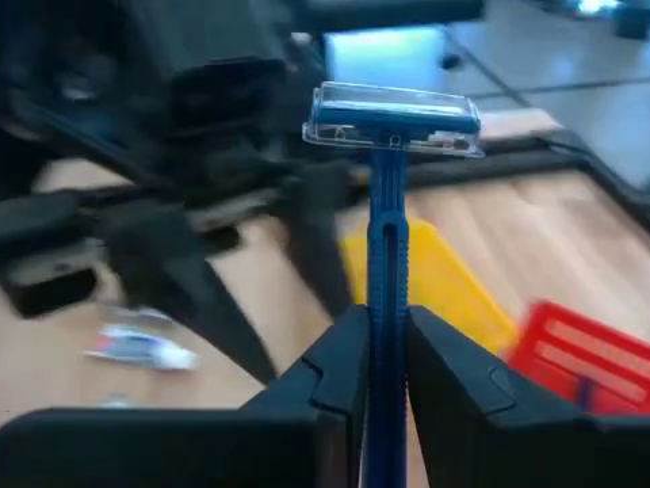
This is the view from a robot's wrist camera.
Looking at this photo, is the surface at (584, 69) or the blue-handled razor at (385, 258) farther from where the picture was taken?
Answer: the surface at (584, 69)
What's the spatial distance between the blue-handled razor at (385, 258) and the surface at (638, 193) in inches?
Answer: 20.5 inches
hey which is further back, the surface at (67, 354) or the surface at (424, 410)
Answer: the surface at (67, 354)
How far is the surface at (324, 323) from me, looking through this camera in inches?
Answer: 16.1 inches
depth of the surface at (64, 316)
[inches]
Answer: 17.2 inches
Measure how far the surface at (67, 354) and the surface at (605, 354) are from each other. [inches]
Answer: 17.8 inches
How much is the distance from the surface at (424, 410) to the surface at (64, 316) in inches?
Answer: 17.6 inches
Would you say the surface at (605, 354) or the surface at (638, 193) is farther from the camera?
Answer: the surface at (638, 193)
